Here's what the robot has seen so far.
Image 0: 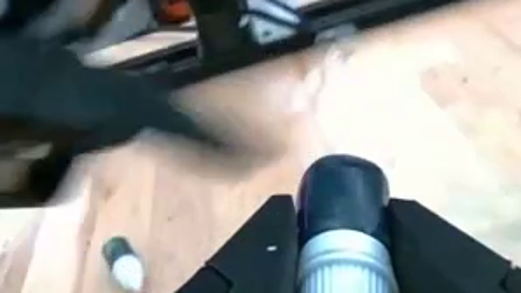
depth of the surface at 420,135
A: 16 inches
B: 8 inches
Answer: A
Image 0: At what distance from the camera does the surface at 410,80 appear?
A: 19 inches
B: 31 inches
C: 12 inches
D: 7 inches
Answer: A
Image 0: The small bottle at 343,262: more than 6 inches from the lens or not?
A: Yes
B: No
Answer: B
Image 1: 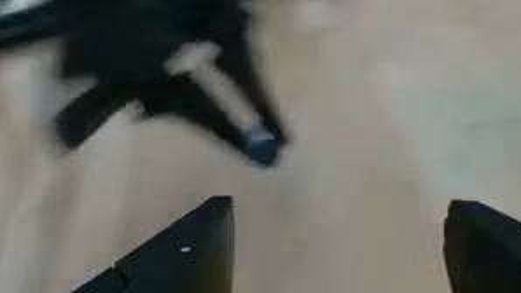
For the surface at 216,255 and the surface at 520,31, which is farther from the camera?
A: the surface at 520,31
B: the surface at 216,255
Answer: A
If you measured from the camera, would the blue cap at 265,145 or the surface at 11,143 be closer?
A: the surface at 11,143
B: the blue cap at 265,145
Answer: B
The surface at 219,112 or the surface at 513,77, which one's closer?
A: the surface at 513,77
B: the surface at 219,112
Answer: B
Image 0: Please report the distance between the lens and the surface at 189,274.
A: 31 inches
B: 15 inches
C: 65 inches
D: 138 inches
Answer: B
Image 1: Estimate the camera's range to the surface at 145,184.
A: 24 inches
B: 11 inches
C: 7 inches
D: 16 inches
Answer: D
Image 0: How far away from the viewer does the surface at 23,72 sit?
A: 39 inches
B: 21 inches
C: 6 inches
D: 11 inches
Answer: C
